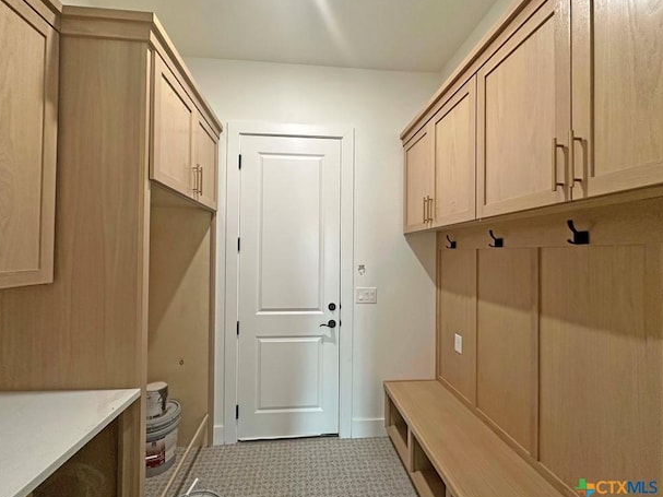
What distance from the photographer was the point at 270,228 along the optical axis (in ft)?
7.98

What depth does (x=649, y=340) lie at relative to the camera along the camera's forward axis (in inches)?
40.1

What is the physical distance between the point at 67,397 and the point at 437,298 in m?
2.34

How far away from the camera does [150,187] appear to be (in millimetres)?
1315

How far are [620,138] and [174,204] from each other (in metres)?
2.23

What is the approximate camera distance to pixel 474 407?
1.99 metres

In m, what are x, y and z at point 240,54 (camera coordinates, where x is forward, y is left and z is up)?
(2.36, 0.68, 1.45)

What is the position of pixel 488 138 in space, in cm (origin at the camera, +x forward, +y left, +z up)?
(145, -71, 50)

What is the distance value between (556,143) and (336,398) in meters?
2.21

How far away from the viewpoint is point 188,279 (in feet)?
7.54

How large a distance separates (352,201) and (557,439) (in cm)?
183

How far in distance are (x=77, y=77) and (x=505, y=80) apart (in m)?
1.69

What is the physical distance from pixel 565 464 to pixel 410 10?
244cm

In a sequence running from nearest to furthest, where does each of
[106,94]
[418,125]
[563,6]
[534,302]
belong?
1. [563,6]
2. [106,94]
3. [534,302]
4. [418,125]

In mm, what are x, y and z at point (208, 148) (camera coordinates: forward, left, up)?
(2133, 835, 677)

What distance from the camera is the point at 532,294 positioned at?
60.4 inches

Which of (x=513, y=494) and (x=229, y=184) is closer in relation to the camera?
(x=513, y=494)

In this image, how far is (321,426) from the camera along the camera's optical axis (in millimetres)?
2470

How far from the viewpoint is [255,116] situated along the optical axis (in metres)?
2.45

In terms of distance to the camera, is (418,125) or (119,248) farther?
(418,125)

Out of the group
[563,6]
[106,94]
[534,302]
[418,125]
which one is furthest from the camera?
[418,125]

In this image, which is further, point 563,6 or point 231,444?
point 231,444

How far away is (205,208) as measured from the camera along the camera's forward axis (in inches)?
84.2
